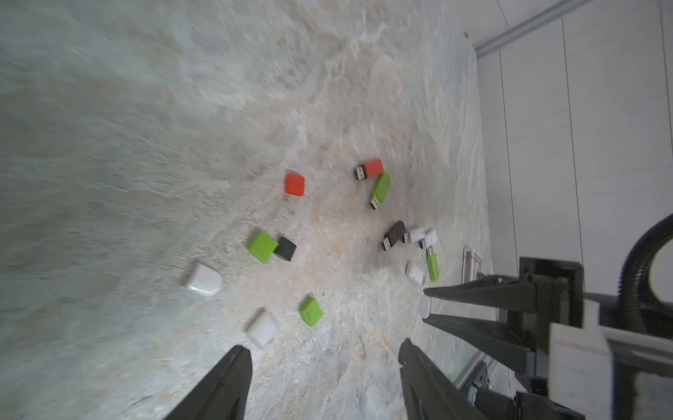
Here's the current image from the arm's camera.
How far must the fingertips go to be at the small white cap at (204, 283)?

0.098 metres

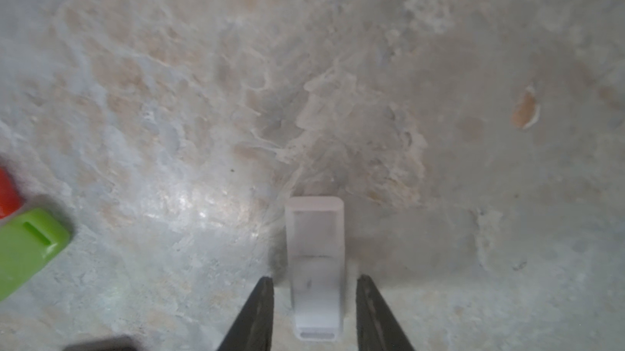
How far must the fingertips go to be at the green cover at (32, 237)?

0.103 metres

